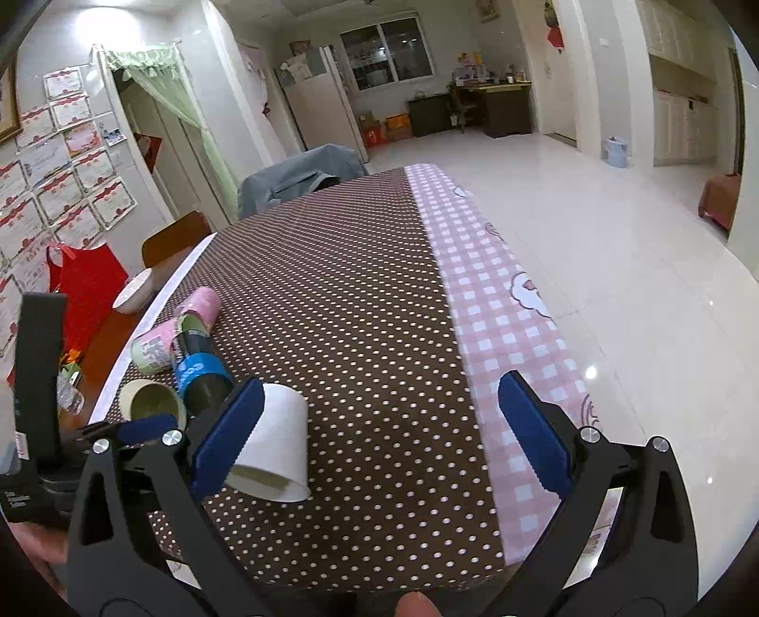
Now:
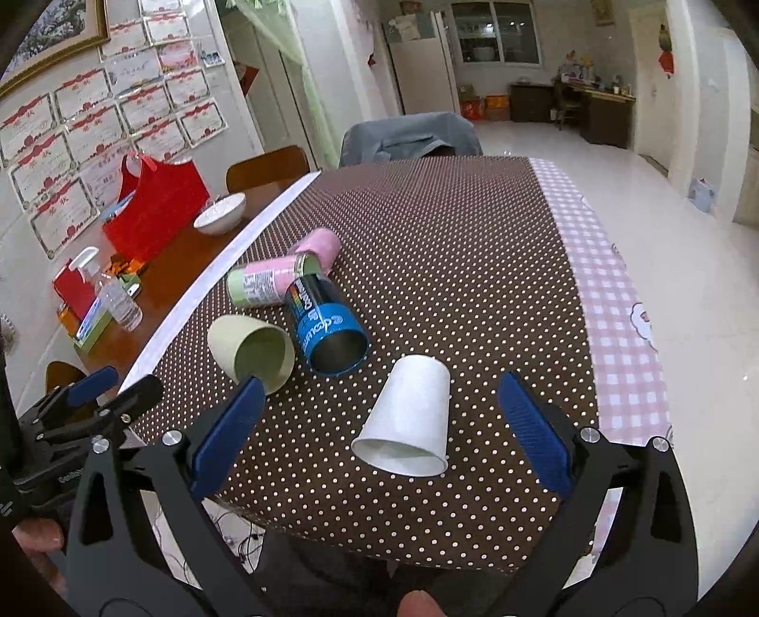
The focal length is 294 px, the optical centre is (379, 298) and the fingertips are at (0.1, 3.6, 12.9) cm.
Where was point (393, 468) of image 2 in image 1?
[267, 495]
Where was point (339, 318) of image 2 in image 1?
[200, 365]
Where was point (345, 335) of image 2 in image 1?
[208, 380]
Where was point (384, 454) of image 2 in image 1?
[256, 483]
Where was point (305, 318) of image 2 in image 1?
[177, 370]
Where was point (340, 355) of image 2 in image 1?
[210, 399]
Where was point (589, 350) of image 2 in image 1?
[454, 341]
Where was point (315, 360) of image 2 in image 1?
[190, 407]
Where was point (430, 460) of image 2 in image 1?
[291, 485]
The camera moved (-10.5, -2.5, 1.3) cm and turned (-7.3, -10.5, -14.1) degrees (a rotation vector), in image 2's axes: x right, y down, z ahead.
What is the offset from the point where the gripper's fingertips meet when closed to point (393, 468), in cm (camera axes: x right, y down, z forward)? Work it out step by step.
In image 1: (267, 495)
Lens distortion: too large to triangulate
Depth ≈ 21.0 cm
Right of the camera ≈ 1.2 cm
Down from the camera ≈ 13.8 cm
From the fingertips = (right, down, depth) - fingertips = (1.2, 13.8, 21.0) - (0.1, 3.6, 12.9) = (1.1, 10.2, 8.1) cm
Would closing now pinch that exact spot? no
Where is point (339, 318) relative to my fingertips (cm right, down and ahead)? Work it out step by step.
In image 1: (200, 365)
Lens distortion: too large to triangulate
Depth ≈ 29.0 cm
Right of the camera = (x - centre x) * depth / focal length = (339 - 379) * 29.0 / 294 = -3.9 cm
Down from the camera = (y - centre y) * depth / focal length = (318 - 298) * 29.0 / 294 = 2.0 cm
From the fingertips = (right, down, depth) - fingertips = (-3.9, 2.0, 29.0) - (0.1, 3.6, 12.9) = (-4.0, -1.6, 16.1) cm
Would closing now pinch that exact spot? no
